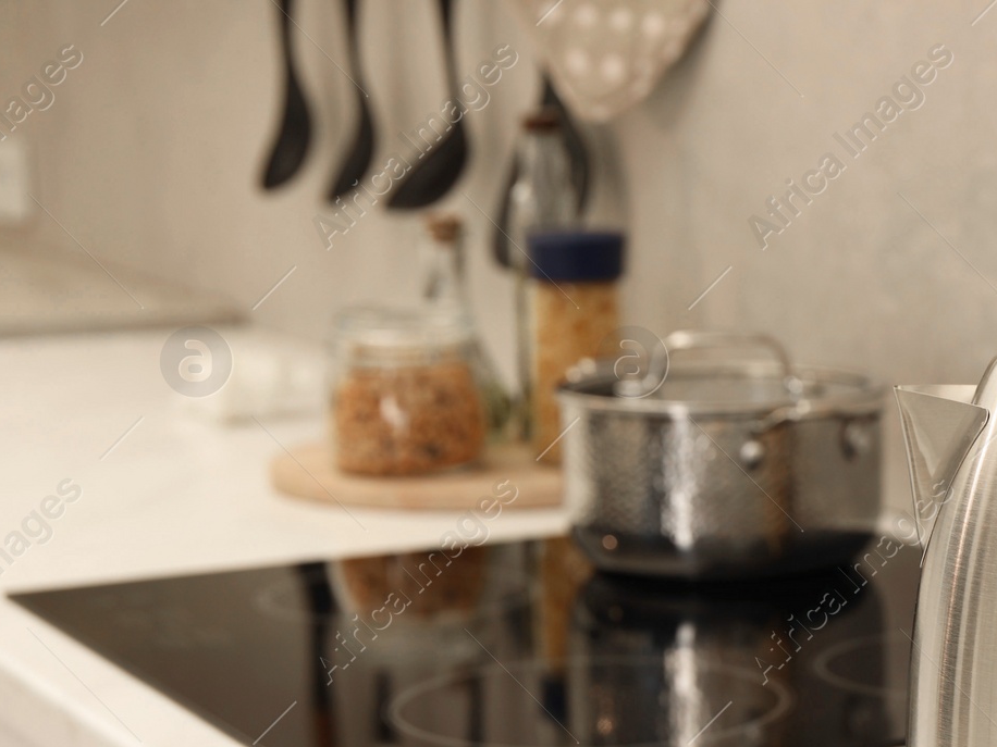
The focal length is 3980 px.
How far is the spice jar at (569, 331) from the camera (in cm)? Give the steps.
Edge pixels: (563, 229), (559, 461)
Actual size ≈ 14.1 cm
Size in pixels = √((563 − 559)² + (461 − 229)²) = 232 px
Distance = focal length × actual size / size in pixels = 3980 × 14.1 / 232 = 241.9 cm
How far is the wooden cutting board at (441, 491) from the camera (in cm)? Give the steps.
Edge pixels: (269, 474), (561, 480)
Actual size ≈ 17.8 cm
Size in pixels = √((561 − 269)² + (480 − 474)²) = 292 px
Distance = focal length × actual size / size in pixels = 3980 × 17.8 / 292 = 242.6 cm
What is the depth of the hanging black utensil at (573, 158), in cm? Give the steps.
Edge pixels: (553, 83), (498, 261)
Actual size ≈ 12.9 cm
Size in pixels = √((553 − 498)² + (261 − 83)²) = 186 px
Distance = focal length × actual size / size in pixels = 3980 × 12.9 / 186 = 276.0 cm
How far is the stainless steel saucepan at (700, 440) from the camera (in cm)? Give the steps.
Edge pixels: (563, 455), (882, 455)
Actual size ≈ 15.8 cm
Size in pixels = 882 − 563 = 319 px
Distance = focal length × actual size / size in pixels = 3980 × 15.8 / 319 = 197.1 cm
